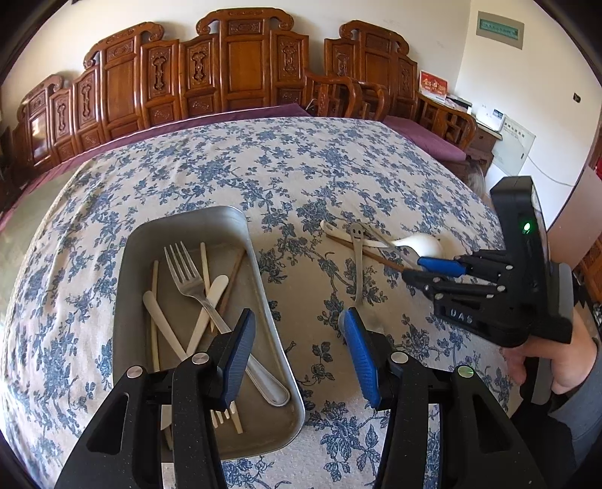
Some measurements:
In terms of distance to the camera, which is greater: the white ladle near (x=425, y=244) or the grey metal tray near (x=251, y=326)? The white ladle.
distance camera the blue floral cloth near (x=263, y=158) 39.8 centimeters.
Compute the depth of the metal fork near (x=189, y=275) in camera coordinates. 20.7 centimeters.
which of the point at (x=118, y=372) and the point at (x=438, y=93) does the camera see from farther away The point at (x=438, y=93).
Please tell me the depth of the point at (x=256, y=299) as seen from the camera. 21.1 centimeters.
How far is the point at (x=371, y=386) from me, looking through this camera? 7.2 centimeters.
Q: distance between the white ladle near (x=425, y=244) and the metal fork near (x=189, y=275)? 26.4 centimeters.
